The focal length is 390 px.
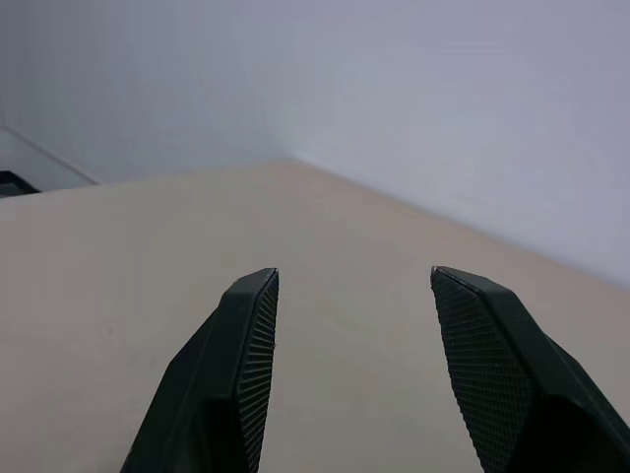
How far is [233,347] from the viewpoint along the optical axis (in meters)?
0.066

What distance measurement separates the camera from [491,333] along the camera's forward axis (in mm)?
71

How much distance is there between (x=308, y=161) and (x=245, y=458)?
80.4 cm

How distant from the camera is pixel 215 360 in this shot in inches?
2.53

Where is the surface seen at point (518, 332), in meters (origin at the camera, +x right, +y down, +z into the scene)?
(0.036, 0.017, 0.067)

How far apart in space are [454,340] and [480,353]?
1.4 cm

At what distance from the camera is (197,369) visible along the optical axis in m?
0.063

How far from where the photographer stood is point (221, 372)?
0.062 meters

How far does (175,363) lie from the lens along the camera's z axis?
65mm

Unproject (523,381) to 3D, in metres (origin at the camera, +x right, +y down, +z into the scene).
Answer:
(0.034, 0.023, 0.062)

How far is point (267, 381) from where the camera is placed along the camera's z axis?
79 millimetres

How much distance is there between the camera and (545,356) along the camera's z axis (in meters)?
0.063

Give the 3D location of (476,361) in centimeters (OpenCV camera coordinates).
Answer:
(3.3, 2.5, 7.7)

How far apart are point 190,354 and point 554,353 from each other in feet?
0.201

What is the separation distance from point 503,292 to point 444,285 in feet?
0.060

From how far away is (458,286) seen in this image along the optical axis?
0.085 m
